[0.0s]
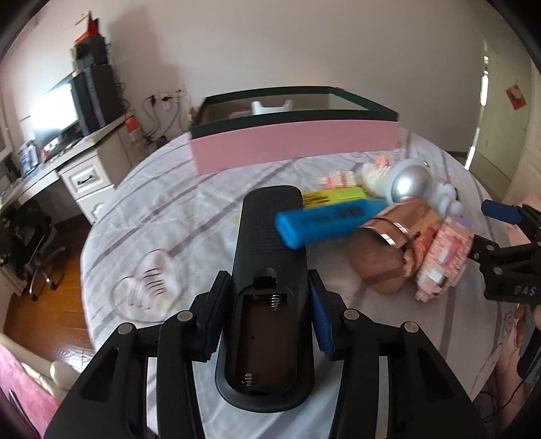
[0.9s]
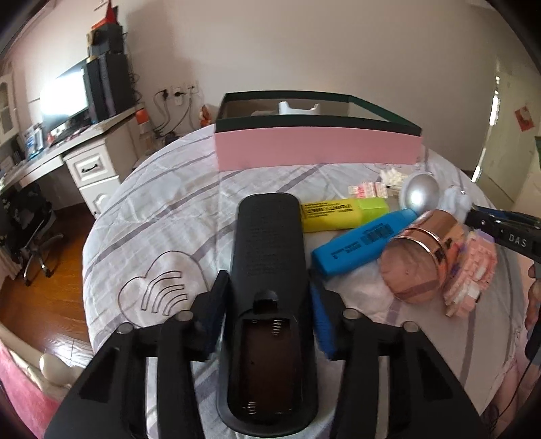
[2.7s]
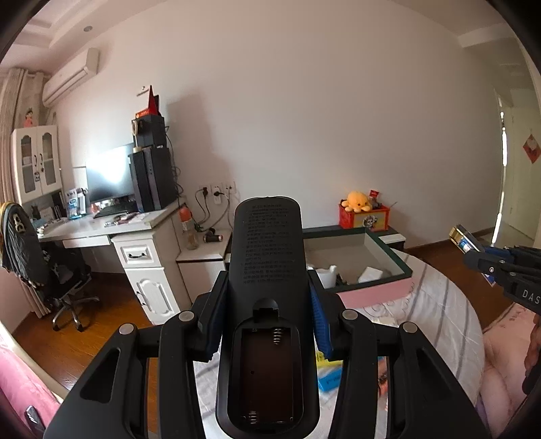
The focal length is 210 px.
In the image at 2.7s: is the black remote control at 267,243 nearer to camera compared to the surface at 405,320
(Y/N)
Y.
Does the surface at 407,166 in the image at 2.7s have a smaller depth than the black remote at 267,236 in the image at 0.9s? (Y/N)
N.
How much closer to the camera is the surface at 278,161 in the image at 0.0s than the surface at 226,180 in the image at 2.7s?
45.3 inches.
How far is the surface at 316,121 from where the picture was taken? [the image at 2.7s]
About 50.0 inches.
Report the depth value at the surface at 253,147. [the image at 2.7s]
About 52.0 inches.
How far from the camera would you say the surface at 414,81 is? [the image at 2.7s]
About 44.0 inches.
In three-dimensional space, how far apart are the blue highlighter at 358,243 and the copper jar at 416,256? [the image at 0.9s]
About 1.6 inches.
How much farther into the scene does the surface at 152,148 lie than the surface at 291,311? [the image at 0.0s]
About 38.5 inches.
